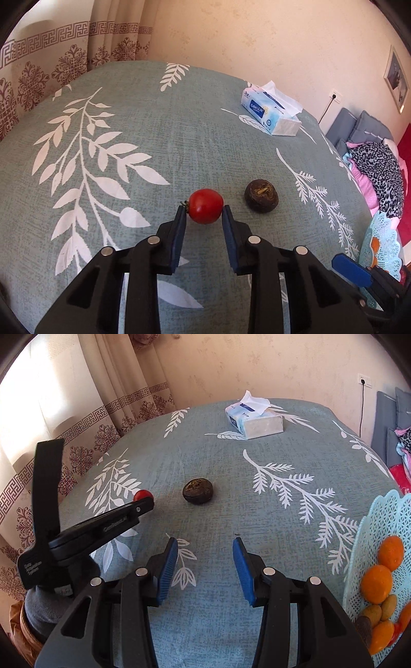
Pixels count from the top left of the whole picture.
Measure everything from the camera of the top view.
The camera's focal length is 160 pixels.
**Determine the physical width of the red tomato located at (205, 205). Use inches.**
The span of the red tomato located at (205, 205) from edge to edge is 1 inch.

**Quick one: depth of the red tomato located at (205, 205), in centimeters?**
Relative to the camera, the red tomato located at (205, 205) sits at a depth of 11 centimeters.

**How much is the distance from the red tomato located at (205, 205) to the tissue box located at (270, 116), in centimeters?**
The vector from the red tomato located at (205, 205) to the tissue box located at (270, 116) has a length of 24 centimeters.

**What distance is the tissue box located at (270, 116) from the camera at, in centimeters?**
The range from the camera to the tissue box located at (270, 116) is 27 centimeters.

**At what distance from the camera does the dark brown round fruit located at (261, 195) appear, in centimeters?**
The dark brown round fruit located at (261, 195) has a depth from the camera of 15 centimeters.

